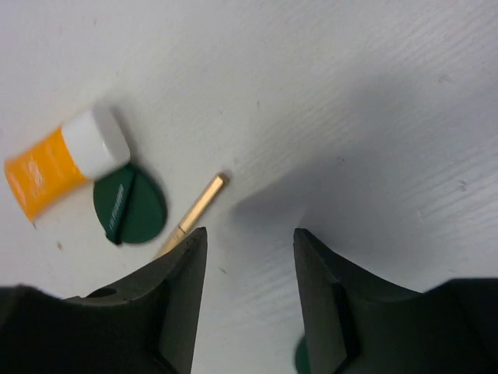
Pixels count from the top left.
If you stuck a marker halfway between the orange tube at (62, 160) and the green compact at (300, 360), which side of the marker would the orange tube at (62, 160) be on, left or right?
left
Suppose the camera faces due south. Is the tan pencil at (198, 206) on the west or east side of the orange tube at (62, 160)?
west
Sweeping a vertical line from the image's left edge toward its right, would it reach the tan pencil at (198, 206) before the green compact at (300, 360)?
yes
